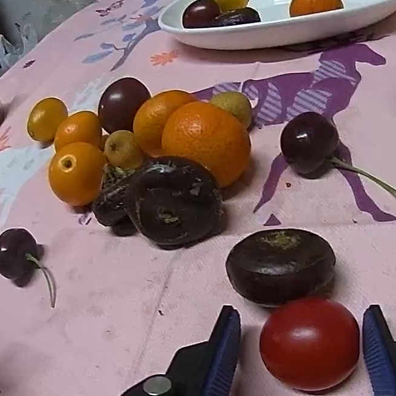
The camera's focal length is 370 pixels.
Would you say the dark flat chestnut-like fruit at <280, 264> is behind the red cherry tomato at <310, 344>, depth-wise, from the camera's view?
yep
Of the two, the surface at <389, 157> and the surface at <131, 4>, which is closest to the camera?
surface at <389, 157>
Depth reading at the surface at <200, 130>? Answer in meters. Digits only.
0.167
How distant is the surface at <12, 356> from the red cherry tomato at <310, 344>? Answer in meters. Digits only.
0.151
